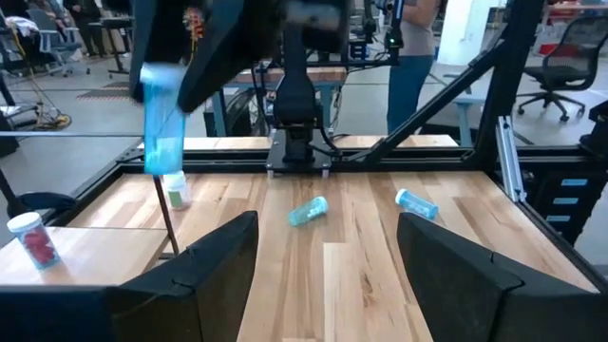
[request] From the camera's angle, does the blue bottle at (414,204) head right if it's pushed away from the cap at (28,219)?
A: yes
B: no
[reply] A
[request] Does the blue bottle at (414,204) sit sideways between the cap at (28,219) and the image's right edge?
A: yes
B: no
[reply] A
